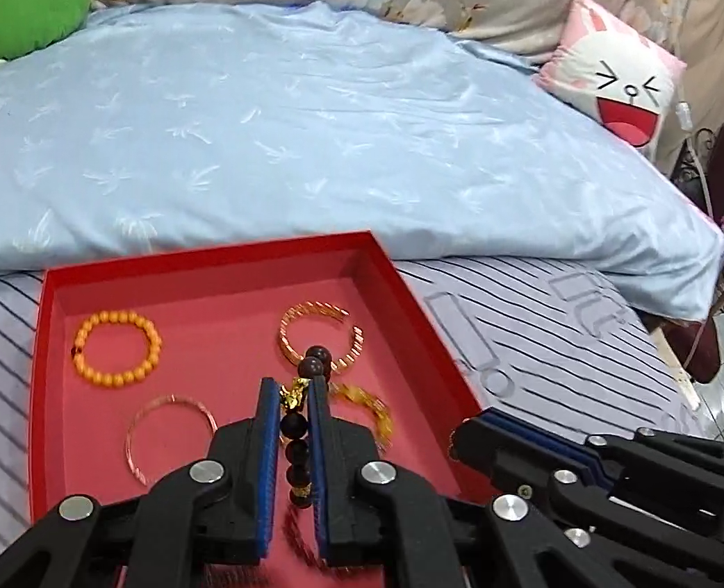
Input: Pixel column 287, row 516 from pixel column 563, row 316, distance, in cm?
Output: About 30.7 centimeters
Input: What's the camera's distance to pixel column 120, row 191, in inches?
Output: About 11.9 inches
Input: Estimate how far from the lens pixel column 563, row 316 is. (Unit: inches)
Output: About 15.0 inches
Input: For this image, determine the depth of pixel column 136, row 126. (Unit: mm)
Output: About 379 millimeters
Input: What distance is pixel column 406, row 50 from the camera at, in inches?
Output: About 31.5 inches
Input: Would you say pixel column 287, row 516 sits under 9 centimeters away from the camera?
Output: Nope
